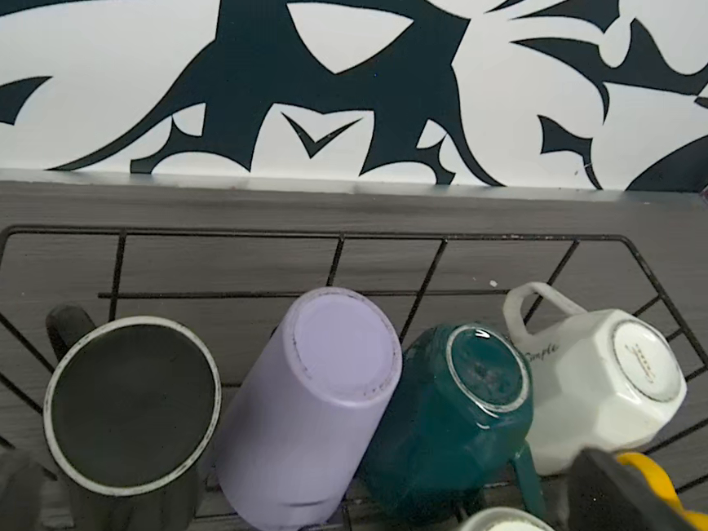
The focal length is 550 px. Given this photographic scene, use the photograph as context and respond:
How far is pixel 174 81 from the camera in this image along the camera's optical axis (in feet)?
1.50

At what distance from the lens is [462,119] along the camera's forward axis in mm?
588

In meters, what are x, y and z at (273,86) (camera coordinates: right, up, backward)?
(-0.075, 0.158, -0.490)

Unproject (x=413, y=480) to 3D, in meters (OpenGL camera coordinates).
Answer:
(0.032, -0.111, -0.338)

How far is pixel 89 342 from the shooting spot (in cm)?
26.6

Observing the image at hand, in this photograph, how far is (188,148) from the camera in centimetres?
51.6

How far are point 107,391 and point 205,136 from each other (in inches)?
12.09

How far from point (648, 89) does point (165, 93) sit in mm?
528

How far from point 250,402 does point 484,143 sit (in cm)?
43.2

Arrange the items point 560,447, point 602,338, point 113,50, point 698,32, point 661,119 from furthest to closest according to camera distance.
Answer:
1. point 661,119
2. point 698,32
3. point 113,50
4. point 560,447
5. point 602,338

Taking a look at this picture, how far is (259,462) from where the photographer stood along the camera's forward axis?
304 mm

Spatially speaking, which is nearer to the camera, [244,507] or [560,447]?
[244,507]

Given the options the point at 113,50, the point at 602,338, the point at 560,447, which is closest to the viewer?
the point at 602,338

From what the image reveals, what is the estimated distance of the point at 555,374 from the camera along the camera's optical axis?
37.3 centimetres

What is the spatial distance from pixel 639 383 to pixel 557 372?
4.4 centimetres

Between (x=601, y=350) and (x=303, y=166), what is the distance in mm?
332

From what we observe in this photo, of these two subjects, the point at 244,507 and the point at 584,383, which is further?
the point at 584,383

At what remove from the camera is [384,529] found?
0.39 metres

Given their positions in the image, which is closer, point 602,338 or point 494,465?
point 494,465

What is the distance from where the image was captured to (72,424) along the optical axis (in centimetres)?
24.7

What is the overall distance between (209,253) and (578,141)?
45.5cm

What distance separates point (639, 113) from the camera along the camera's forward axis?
2.159ft

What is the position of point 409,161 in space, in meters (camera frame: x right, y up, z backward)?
(0.060, 0.112, -0.614)
